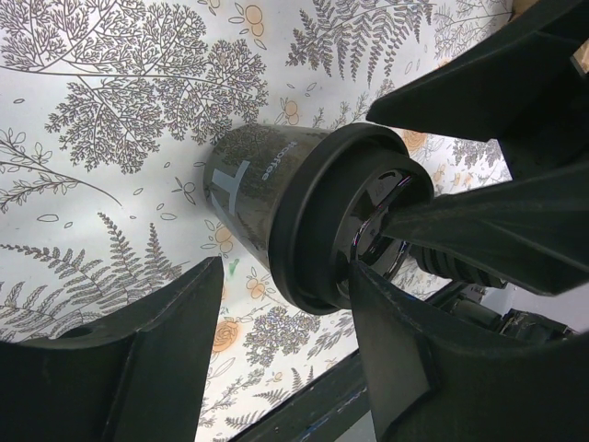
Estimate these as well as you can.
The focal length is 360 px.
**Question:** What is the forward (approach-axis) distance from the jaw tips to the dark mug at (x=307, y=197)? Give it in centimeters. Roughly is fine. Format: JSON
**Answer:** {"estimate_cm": 1}

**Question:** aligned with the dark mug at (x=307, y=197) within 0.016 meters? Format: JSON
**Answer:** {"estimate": false}

